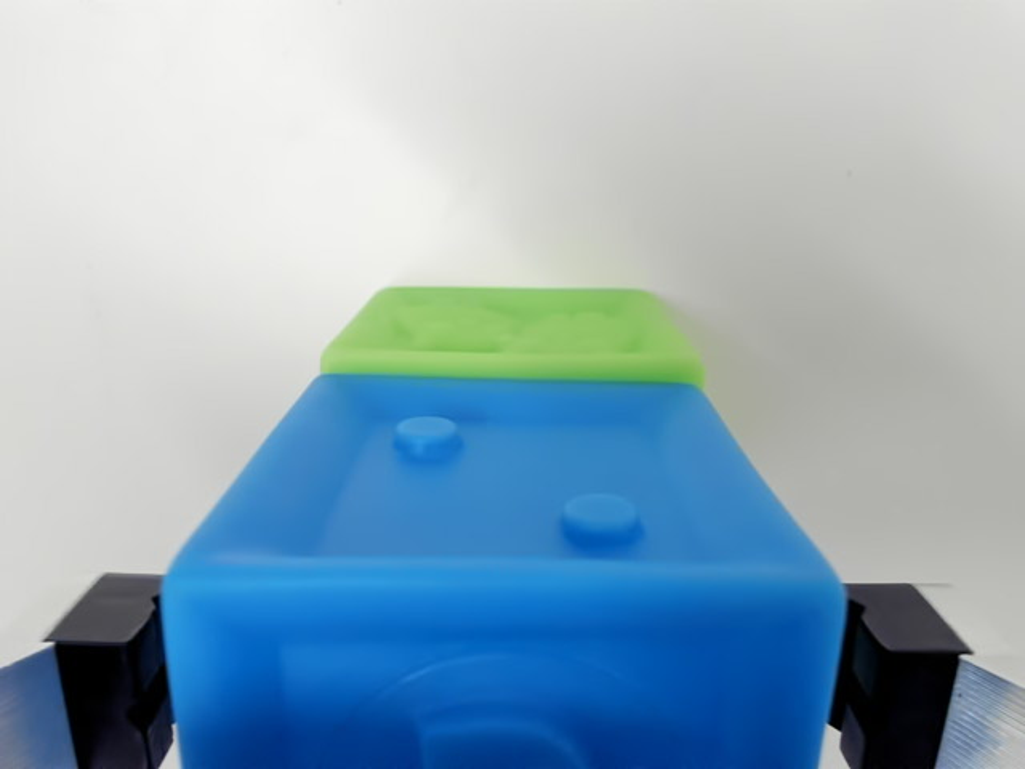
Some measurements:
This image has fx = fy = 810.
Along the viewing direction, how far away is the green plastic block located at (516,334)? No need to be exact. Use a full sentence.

The green plastic block located at (516,334) is at a depth of 13 cm.

